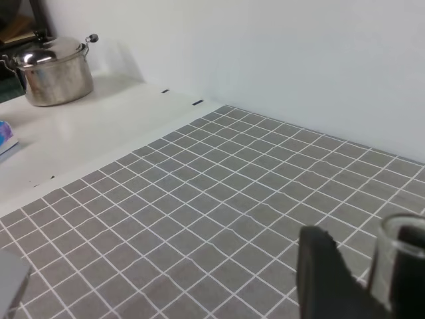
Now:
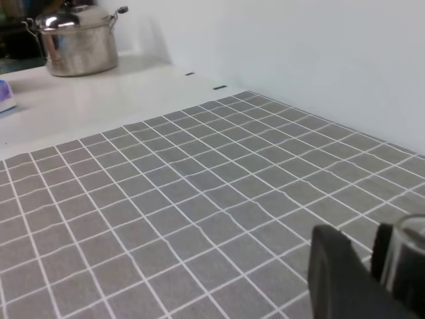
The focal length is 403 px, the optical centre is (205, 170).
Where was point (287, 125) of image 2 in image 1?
[268, 135]
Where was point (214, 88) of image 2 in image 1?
[193, 104]
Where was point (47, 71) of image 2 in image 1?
[28, 102]
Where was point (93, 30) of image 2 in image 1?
[71, 62]
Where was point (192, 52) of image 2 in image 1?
[166, 73]
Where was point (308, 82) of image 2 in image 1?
[278, 97]
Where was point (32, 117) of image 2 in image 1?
[41, 154]
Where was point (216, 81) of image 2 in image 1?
[193, 96]
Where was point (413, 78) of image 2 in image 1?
[363, 93]
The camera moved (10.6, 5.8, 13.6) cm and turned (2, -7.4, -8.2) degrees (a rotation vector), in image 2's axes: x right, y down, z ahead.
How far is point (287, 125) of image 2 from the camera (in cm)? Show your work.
In image 1: (268, 135)
Lens distortion: small
Corrected for the turn = (268, 135) rotated by (-2, 7.4, 8.2) degrees = (326, 162)
Shift in x = 326 - 287 = 39 px
Pixels from centre = 326 - 205 = 121 px
Depth = (focal length · move right - pixels from centre · move ahead) / shift = (403 · 10.6 - 121 · 13.6) / 39 = (4271.8 - 1645.6) / 39 = 2626.2 / 39 = 67.3 cm
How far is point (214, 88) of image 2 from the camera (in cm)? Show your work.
In image 1: (193, 104)
Lens distortion: small
Corrected for the turn = (193, 104) rotated by (-2, 7.4, 8.2) degrees = (254, 121)
Shift in x = 254 - 214 = 40 px
Pixels from centre = 254 - 205 = 49 px
Depth = (focal length · move right - pixels from centre · move ahead) / shift = (403 · 10.6 - 49 · 13.6) / 40 = (4271.8 - 666.4) / 40 = 3605.4 / 40 = 90.1 cm
